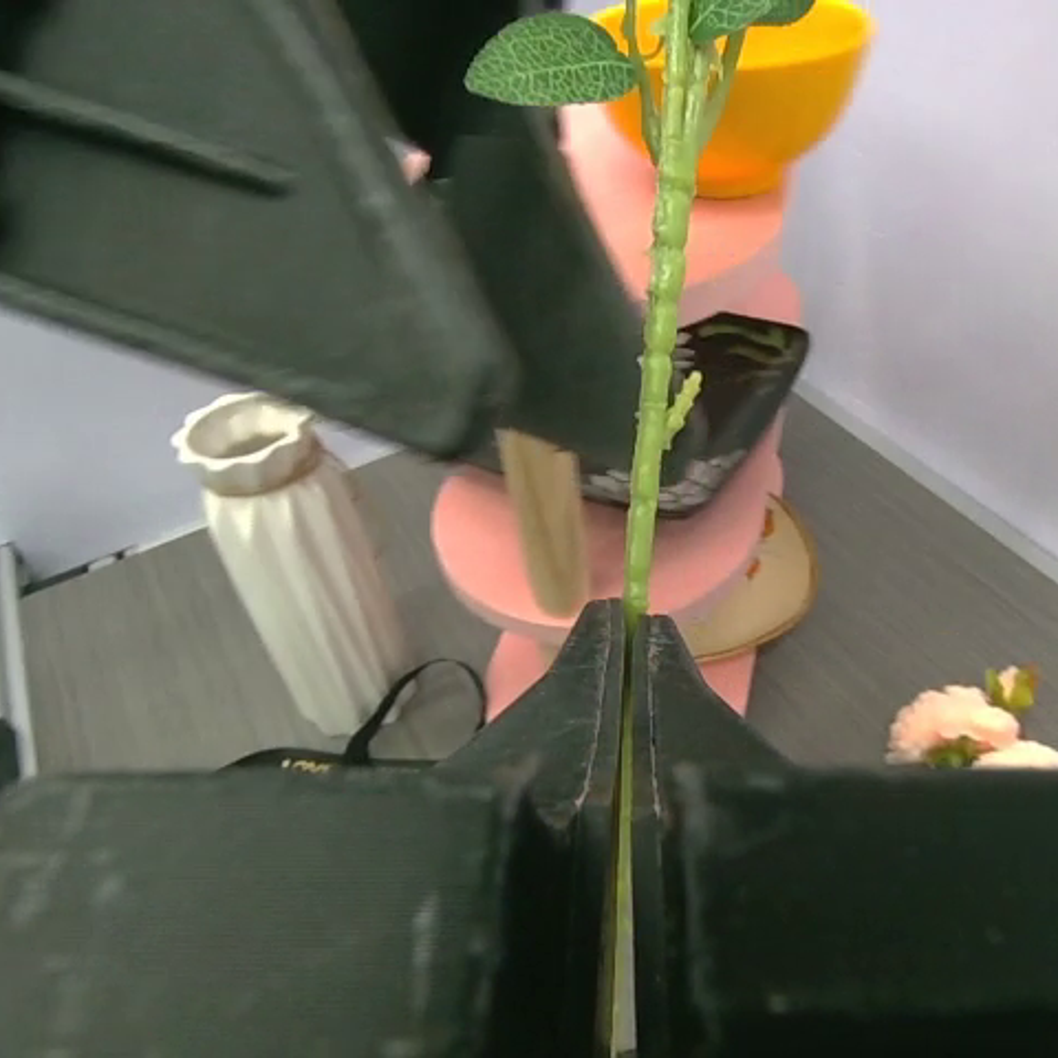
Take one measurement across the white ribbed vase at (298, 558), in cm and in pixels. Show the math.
Actual size ≈ 8.0 cm
Edges: (234, 588), (365, 529)
Size in pixels = √((365 − 234)² + (588 − 529)²) = 144 px
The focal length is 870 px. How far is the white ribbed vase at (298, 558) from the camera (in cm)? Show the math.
Distance from the camera = focal length × actual size / size in pixels = 870 × 8.0 / 144 = 48.3 cm
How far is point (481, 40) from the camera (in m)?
0.176
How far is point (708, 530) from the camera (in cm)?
44.6
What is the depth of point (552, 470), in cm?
35.0
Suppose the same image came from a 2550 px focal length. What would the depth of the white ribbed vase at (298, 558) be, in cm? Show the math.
Distance from the camera = focal length × actual size / size in pixels = 2550 × 8.0 / 144 = 141.7 cm
